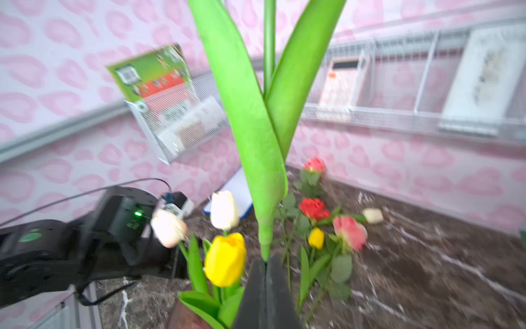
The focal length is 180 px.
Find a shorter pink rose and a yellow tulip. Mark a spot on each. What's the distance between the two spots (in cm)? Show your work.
Shorter pink rose: at (349, 230), depth ≈ 44.4 cm
Yellow tulip: at (227, 251), depth ≈ 15.4 cm
Difference in the image plane ≈ 25.4 cm
Depth difference = 44.4 − 15.4 = 29.0 cm
Distance = √(difference in the image plane² + depth difference²) = √(25.4² + 29.0²) = 38.6 cm
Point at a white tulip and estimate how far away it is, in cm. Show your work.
Position in the image: (223, 209)
Edge pixels: (210, 210), (237, 210)
Apparent size = 237 − 210 = 27 px
Real size ≈ 3.4 cm
Distance from the camera = focal length × real size ÷ apparent size = 180 × 3.4 ÷ 27 = 22.7 cm
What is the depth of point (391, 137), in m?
0.503
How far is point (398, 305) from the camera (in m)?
0.350
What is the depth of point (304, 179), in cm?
66.3
